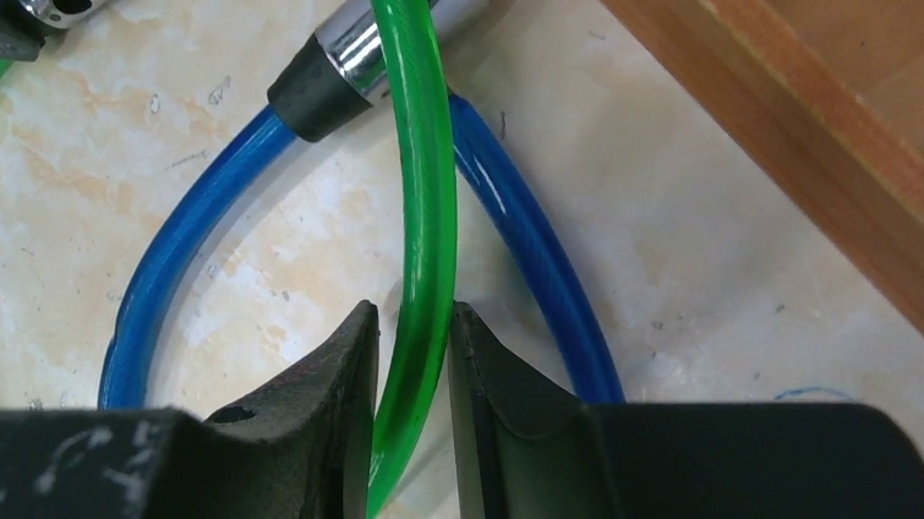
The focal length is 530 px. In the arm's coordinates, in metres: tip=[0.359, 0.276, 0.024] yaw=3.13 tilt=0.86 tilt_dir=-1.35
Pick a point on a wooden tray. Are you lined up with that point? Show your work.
Wooden tray: pixel (731, 32)
Spot straight below the gripper: (417, 311)
Error right in the picture ≈ 0.066 m
Error up in the picture ≈ 0.058 m
Picture right, in the arm's axes = (cos(yaw), sin(yaw)) = (cos(3.13), sin(3.13)) = (-1.000, 0.012)
Picture up, in the arm's axes = (-sin(yaw), cos(yaw)) = (-0.012, -1.000)
Move = error right × picture right + error up × picture up = 0.066 × (-1.000, 0.012) + 0.058 × (-0.012, -1.000) = (-0.067, -0.057) m
Target = tip + move = (0.359, 0.276) + (-0.067, -0.057) = (0.292, 0.219) m
Length of the move = √((-0.067)² + (-0.057)²) = 0.088 m
Lined up (within 0.02 m)? 0.088 ≥ 0.02, so no
